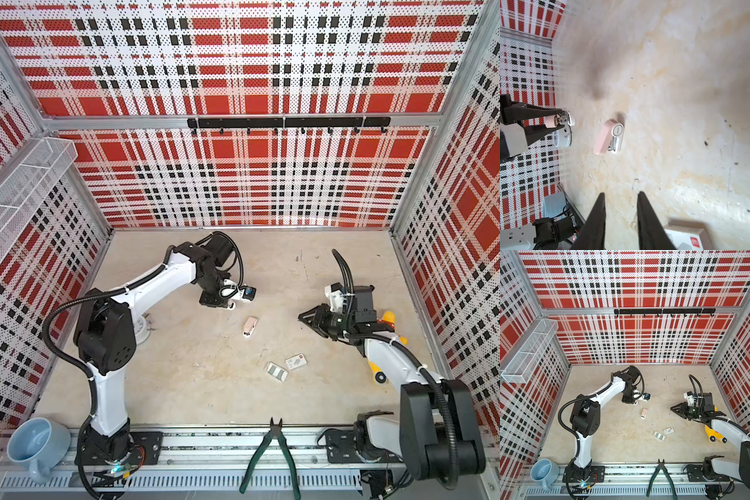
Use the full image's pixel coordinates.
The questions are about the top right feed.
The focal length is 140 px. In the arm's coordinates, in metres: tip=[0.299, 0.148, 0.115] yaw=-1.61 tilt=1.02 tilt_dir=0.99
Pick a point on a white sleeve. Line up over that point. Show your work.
White sleeve: at (687, 236)
Spot straight below the gripper: (696, 169)
Offset right in the image ~ -0.003 m
Offset up in the image ~ -0.068 m
Image right, in the arm's axes = (cos(yaw), sin(yaw)) = (cos(-1.61), sin(-1.61)) = (-0.039, -0.999)
Image up, in the arm's axes = (-sin(yaw), cos(yaw)) = (0.999, -0.039)
Move = offset right * image right + offset up * image up = -0.003 * (-0.039, -0.999) + (-0.068) * (0.999, -0.039) = (-0.068, 0.006) m
New position = tip + move = (0.299, 0.148) + (-0.068, 0.006) = (0.231, 0.154) m
Length of the move = sqrt((-0.068)**2 + 0.006**2) = 0.068 m
Already lined up (within 0.02 m)? 0.068 >= 0.02, so no
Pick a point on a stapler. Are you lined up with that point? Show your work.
Stapler: at (607, 136)
Spot straight below the gripper: (696, 169)
Offset right in the image ~ -0.139 m
Offset up in the image ~ 0.025 m
Image right, in the arm's axes = (cos(yaw), sin(yaw)) = (cos(-1.61), sin(-1.61)) = (-0.039, -0.999)
Image up, in the arm's axes = (-sin(yaw), cos(yaw)) = (0.999, -0.039)
Move = offset right * image right + offset up * image up = -0.139 * (-0.039, -0.999) + 0.025 * (0.999, -0.039) = (0.030, 0.138) m
New position = tip + move = (0.299, 0.148) + (0.030, 0.138) = (0.329, 0.286) m
Length of the move = sqrt(0.030**2 + 0.138**2) = 0.141 m
Lined up (within 0.02 m)? 0.141 >= 0.02, so no
